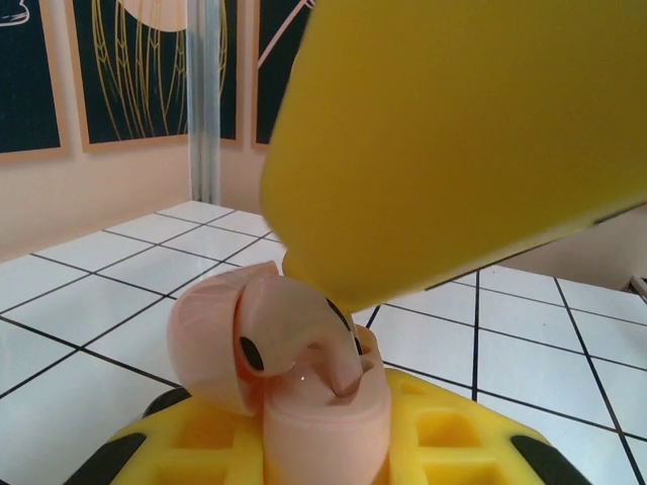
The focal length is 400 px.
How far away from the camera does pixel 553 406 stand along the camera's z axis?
11.96 inches

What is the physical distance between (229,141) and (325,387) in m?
0.742

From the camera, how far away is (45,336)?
0.328 meters

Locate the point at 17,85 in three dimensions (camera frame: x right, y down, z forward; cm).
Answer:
(-34.5, -18.1, 44.9)

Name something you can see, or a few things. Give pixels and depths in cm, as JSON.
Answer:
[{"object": "pale pink earbud", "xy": [293, 338], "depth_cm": 6.1}, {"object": "pale pink charging case", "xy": [329, 429], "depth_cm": 5.5}]

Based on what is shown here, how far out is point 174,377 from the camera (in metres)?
0.298

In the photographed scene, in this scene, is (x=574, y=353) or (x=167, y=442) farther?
(x=574, y=353)

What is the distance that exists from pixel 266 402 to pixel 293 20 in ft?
2.296

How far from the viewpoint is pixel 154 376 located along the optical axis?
0.298 meters

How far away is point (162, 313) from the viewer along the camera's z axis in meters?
0.375

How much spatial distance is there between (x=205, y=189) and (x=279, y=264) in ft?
1.139

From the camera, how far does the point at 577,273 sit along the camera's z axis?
598mm

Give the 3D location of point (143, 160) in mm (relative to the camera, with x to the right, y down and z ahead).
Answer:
(-288, -137, 642)

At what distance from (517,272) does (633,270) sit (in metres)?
0.184

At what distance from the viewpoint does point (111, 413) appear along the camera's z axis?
0.856 ft

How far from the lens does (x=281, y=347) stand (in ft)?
0.194

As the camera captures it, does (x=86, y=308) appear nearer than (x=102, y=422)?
No

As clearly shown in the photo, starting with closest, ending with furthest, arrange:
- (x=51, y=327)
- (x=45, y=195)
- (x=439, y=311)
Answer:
(x=51, y=327), (x=439, y=311), (x=45, y=195)
